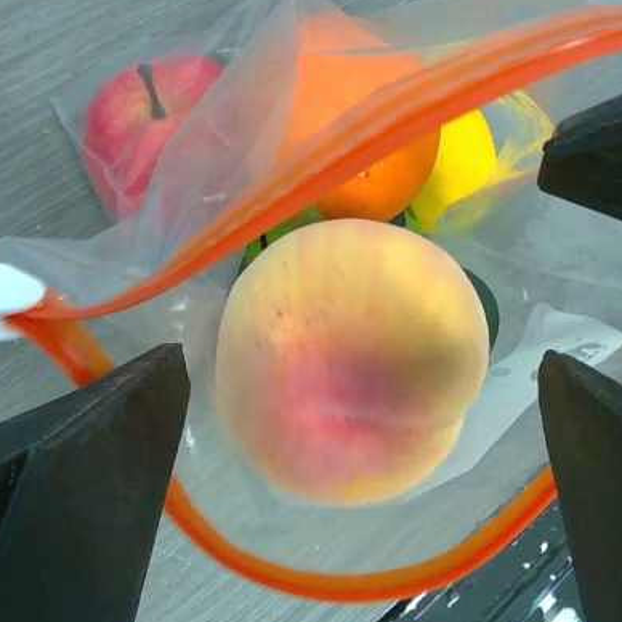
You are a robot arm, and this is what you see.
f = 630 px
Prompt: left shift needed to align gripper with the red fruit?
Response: yes

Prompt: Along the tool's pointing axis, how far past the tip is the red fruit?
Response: 132 mm or so.

